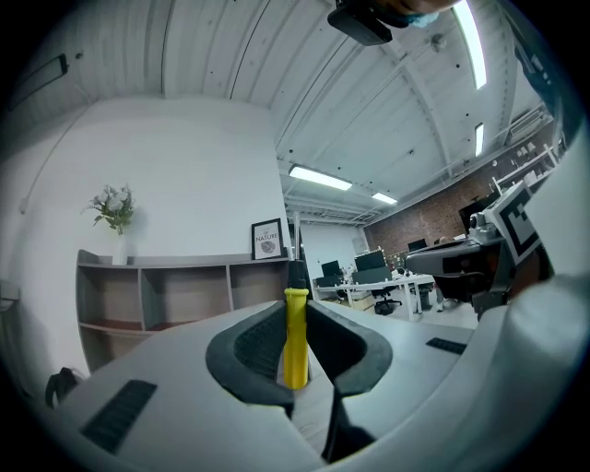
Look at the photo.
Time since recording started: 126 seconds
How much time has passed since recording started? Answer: 126 seconds have passed since recording started.
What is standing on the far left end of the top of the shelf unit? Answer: A white vase of flowers and greenery
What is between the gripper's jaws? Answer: A yellow and black tool, like a screwdriver
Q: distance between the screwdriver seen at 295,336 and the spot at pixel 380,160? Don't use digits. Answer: Three hundred thirty-two centimetres
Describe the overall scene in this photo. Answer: A wide fisheye view shows an office-like room with white walls, a white ribbed ceiling and bright strip lights. A low grey shelf unit stands against the wall on the left, while desks with monitors and a brick wall are in the background on the right. In the foreground, a gripper with black jaws has a yellow object between them.
